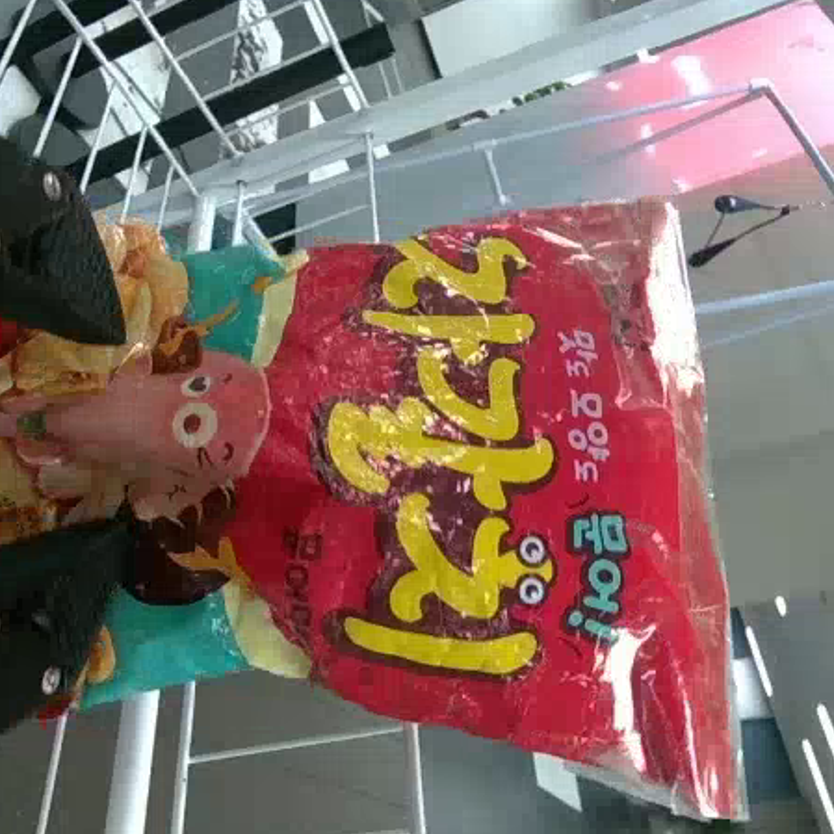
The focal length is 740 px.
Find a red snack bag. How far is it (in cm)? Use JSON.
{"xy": [474, 521], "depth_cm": 16.5}
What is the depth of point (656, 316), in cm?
20.5
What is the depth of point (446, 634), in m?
0.159
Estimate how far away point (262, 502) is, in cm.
16.7
